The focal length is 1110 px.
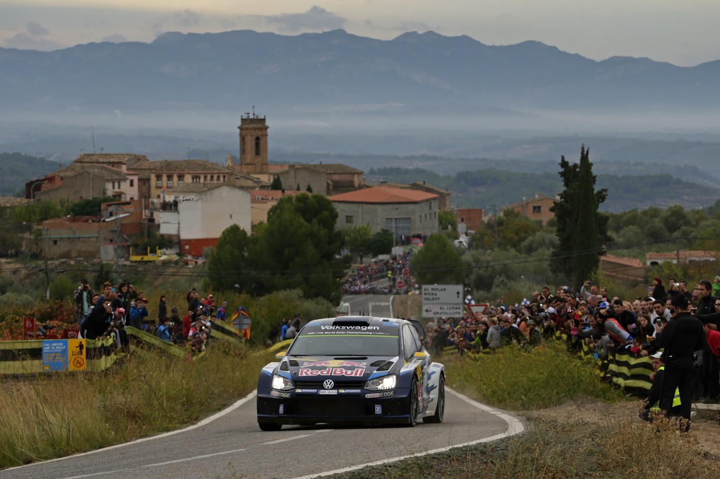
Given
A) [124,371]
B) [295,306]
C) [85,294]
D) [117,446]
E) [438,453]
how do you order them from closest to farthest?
[438,453] → [117,446] → [124,371] → [85,294] → [295,306]

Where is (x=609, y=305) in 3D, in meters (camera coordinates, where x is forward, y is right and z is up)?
(18.64, 4.21, -1.11)

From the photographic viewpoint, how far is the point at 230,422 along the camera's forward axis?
14.9 meters

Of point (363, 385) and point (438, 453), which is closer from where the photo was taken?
point (438, 453)

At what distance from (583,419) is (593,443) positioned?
10.7 ft

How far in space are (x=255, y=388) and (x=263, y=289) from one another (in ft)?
185

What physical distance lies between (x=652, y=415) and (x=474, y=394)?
9839 mm

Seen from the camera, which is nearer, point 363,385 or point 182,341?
point 363,385

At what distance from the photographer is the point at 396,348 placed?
13742mm

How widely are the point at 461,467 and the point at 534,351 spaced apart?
10521 millimetres

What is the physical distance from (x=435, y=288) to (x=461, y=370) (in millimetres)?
23319

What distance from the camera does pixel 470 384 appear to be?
22.5 meters

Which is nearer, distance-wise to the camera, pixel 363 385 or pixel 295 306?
pixel 363 385

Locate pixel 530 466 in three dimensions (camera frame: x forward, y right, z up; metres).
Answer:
(9.20, 1.42, -1.89)

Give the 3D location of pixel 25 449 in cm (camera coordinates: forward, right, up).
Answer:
(1186, -359, -225)

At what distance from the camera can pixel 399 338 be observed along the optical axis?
45.8ft

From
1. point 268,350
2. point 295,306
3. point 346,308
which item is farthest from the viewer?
point 346,308

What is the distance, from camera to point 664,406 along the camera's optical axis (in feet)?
40.6

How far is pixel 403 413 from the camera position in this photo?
42.3 feet

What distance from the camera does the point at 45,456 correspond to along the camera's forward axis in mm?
11938

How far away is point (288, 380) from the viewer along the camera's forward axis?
13.0 m

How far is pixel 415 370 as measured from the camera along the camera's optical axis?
43.8 feet

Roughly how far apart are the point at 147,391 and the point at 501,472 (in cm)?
754
